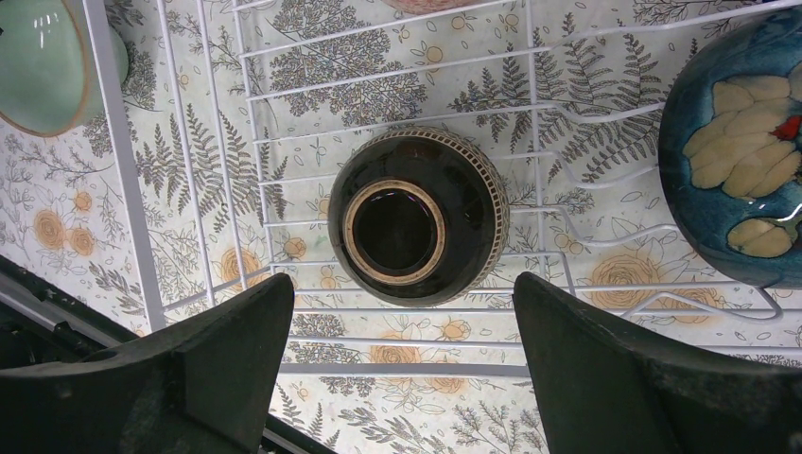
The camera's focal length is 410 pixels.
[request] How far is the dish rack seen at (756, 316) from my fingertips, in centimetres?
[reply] About 24.1 centimetres.
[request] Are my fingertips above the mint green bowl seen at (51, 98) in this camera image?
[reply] No.
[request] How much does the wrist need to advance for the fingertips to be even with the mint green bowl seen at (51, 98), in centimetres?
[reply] About 18.8 centimetres.
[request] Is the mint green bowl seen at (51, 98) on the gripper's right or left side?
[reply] Left.
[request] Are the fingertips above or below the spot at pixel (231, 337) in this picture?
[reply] Above.
